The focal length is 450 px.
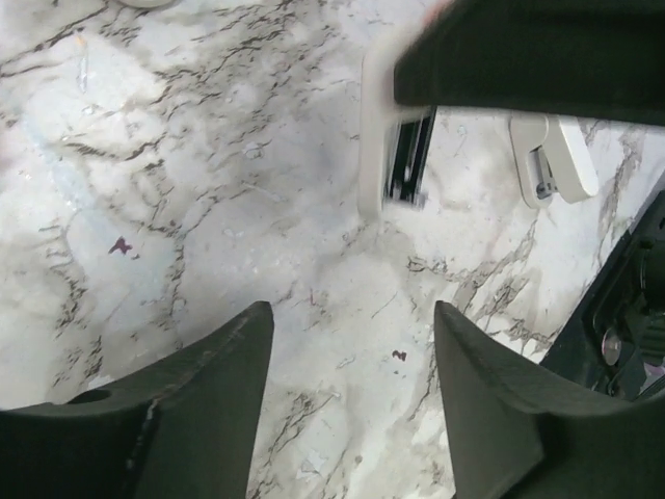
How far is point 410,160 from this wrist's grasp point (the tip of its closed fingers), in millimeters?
56

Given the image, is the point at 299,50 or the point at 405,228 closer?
the point at 299,50

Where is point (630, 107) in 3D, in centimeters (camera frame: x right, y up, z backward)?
(6.8, 3.3, -9.7)

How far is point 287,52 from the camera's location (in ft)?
0.647

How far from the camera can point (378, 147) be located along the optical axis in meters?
0.146

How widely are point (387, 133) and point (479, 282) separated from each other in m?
0.149

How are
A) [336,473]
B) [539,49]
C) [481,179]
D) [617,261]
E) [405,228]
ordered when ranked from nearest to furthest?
[539,49], [336,473], [405,228], [481,179], [617,261]

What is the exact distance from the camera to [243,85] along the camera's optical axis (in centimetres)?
18.7

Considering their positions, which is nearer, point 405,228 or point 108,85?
point 108,85

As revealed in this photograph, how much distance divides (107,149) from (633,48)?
15.8cm

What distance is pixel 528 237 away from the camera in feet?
0.950

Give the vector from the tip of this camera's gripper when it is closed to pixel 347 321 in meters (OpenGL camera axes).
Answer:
(0.001, -0.013, -0.063)

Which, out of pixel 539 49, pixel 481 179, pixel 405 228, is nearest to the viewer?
pixel 539 49

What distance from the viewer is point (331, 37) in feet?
0.688

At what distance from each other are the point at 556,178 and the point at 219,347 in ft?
0.789

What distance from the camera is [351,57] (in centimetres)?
21.5

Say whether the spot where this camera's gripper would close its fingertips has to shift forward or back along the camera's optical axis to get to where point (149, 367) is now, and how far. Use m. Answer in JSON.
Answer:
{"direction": "back", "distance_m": 0.054}

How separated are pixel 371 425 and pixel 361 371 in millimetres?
28

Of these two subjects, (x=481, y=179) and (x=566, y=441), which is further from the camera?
(x=481, y=179)

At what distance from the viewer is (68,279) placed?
6.04 inches

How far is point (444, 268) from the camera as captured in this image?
24.7cm

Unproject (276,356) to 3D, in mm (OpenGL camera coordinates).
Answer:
(-23, -45, -192)

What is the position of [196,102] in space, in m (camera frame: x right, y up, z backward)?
(-0.051, 0.056, -0.177)

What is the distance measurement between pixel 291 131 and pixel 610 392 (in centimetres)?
32.2

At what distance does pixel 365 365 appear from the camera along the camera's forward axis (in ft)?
0.710

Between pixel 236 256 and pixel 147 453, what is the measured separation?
121 mm

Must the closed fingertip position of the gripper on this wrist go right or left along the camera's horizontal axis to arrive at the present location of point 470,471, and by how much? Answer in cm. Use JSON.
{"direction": "right", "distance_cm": 2.3}
